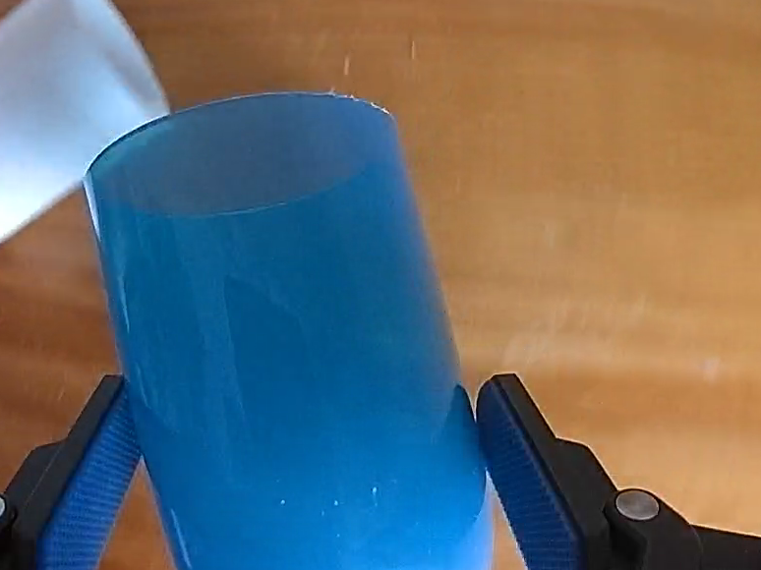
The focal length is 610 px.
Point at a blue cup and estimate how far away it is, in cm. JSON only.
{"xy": [306, 430], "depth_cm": 9.3}
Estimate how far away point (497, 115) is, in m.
0.180
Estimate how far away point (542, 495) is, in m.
0.081
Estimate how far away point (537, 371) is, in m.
0.156
